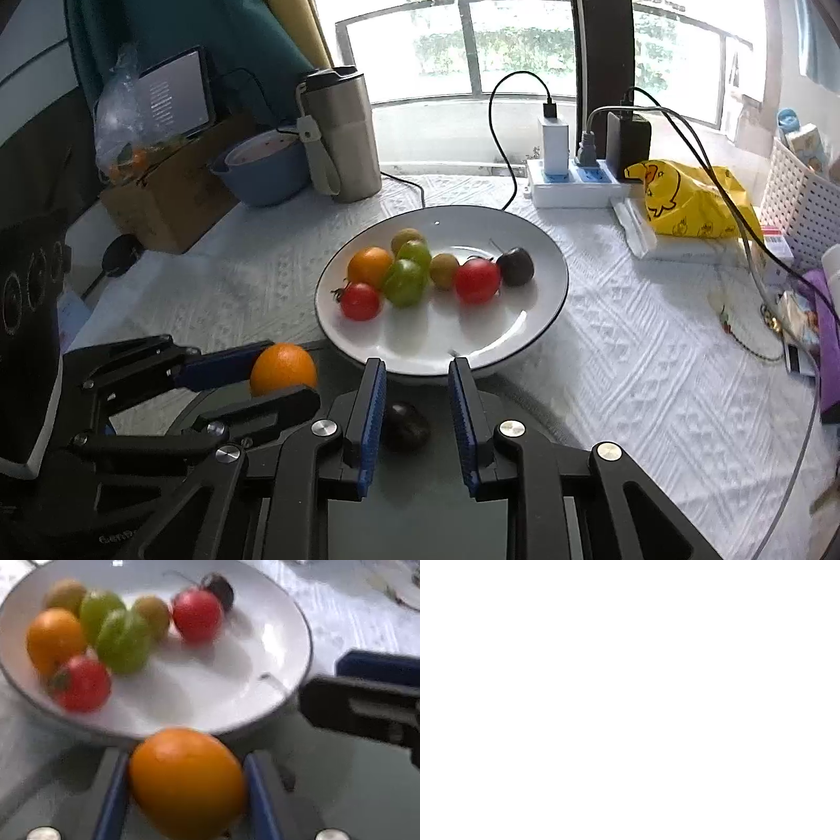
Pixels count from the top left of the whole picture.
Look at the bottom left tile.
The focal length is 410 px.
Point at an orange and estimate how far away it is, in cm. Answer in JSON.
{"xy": [189, 785], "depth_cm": 10.6}
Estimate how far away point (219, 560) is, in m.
0.285
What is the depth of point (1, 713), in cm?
20.0
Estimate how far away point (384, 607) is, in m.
0.323
